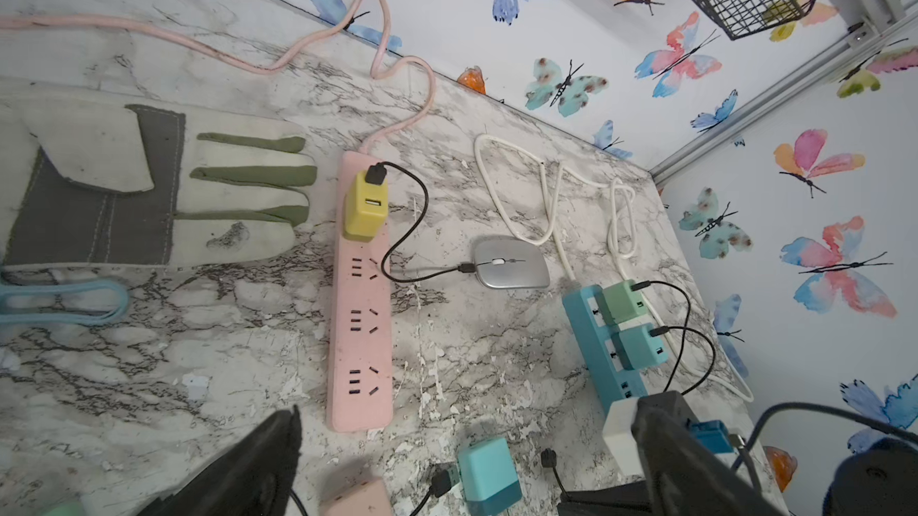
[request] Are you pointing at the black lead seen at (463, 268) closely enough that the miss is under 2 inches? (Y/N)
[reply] N
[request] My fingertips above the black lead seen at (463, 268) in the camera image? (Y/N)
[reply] N
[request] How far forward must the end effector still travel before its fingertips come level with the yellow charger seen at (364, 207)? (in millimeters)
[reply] 182
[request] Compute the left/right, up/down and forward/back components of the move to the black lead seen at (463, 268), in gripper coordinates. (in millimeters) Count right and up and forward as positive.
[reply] [1, -121, 256]
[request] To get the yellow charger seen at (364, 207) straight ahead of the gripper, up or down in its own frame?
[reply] down
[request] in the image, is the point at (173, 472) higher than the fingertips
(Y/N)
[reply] N
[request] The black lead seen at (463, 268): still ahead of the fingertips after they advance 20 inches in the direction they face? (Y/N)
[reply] N
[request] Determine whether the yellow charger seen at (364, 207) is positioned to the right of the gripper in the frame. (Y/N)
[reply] N
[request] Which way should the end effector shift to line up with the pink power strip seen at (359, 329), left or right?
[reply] left
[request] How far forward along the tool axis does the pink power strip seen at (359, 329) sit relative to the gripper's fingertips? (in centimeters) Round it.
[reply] 15
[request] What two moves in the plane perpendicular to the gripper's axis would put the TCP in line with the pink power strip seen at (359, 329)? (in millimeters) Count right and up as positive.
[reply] [-80, -102]
